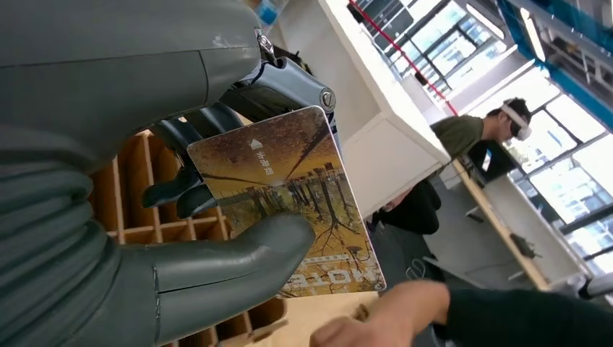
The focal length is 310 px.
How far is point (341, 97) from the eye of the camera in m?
0.836
